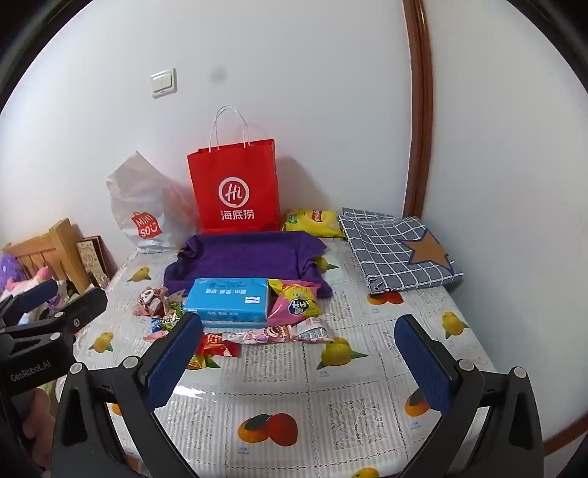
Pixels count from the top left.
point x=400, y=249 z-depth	0.571 m.
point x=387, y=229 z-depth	0.656 m.
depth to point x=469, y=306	0.450 m.
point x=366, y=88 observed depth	0.538 m.
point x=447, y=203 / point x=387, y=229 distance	0.208 m.
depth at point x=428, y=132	0.563 m.
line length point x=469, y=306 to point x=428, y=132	0.531 m.
